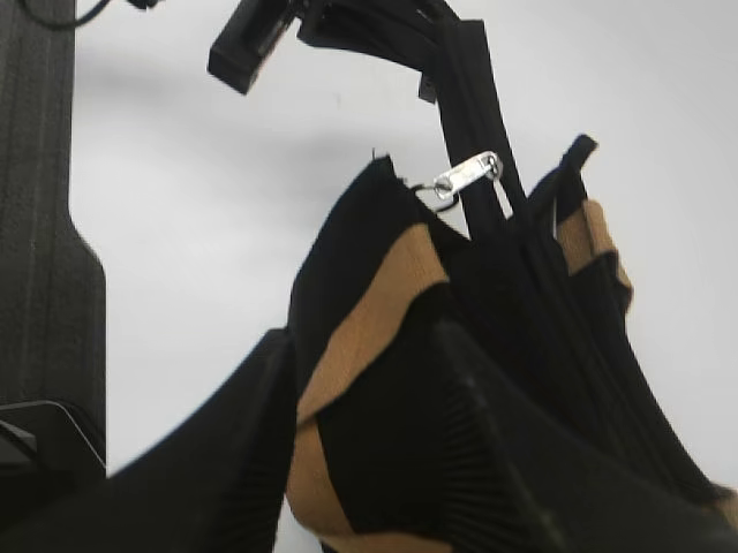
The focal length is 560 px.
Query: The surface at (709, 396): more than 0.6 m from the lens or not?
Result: no
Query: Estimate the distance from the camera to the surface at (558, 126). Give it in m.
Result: about 0.519 m
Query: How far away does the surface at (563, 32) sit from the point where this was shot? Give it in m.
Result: about 0.571 m
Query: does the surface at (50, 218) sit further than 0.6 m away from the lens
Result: yes
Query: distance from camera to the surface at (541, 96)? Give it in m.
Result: about 0.530 m
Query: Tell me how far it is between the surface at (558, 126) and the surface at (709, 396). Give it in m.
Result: about 0.255 m
